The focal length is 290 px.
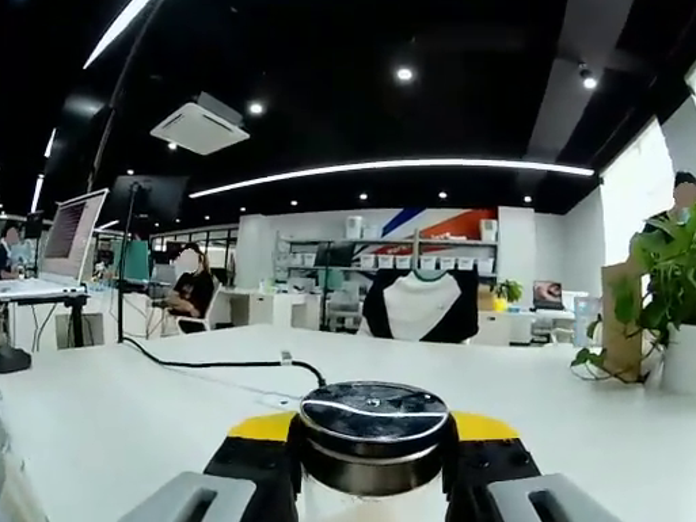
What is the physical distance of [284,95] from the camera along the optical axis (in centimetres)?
276.3

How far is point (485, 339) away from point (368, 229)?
3.460 metres

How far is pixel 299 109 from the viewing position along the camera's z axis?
118.83 inches

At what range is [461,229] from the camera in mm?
4767

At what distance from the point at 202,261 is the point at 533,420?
98.35 inches

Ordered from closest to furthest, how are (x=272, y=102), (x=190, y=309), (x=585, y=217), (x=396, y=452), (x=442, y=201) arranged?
(x=396, y=452) < (x=190, y=309) < (x=272, y=102) < (x=585, y=217) < (x=442, y=201)

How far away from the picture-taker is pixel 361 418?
0.086 metres

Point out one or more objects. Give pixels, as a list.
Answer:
- table (132,422)

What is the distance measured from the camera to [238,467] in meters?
0.058

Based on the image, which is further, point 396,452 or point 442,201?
point 442,201

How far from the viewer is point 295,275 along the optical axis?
17.914 feet

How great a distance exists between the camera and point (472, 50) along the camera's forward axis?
5.943 feet

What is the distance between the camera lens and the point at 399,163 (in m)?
3.572

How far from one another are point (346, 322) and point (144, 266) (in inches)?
124.15

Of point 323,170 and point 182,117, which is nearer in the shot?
point 182,117

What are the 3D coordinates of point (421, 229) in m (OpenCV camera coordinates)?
(1.316, -0.579, 5.070)

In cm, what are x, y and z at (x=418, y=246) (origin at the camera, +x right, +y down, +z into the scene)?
(119.1, -26.3, 477.4)

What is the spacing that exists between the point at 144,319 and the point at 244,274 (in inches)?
138.80
